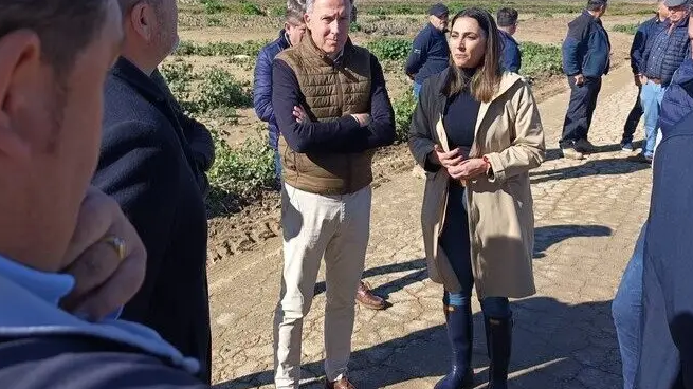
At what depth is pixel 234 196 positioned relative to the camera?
23.8 feet

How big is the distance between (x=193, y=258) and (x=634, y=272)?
2.14 m

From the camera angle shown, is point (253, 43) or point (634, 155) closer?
point (634, 155)

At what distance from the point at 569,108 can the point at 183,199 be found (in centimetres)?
892

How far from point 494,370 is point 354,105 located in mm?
1675

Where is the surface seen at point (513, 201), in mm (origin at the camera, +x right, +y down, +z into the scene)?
(914, 35, 3704)

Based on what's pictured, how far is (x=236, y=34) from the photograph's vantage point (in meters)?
30.3

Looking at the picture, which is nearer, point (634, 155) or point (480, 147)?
point (480, 147)

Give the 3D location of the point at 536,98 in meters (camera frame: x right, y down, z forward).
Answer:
(3.90, -1.97, 13.77)

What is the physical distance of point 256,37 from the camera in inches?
1142

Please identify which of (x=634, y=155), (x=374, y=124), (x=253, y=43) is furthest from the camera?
(x=253, y=43)

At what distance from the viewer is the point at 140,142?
1722 mm

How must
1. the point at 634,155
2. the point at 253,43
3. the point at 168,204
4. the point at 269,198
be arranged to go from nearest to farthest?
the point at 168,204 < the point at 269,198 < the point at 634,155 < the point at 253,43

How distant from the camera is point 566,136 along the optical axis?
9817 millimetres

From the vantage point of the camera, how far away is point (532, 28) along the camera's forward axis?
135ft

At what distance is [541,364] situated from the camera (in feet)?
14.4

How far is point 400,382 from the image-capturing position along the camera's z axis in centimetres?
415

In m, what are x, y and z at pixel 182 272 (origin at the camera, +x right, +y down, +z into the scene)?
(-0.46, 0.22, 1.85)

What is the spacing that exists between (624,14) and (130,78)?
66777mm

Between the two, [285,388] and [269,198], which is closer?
[285,388]

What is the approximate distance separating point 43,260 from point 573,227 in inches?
260

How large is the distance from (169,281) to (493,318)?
2.38 metres

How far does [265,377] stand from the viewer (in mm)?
4164
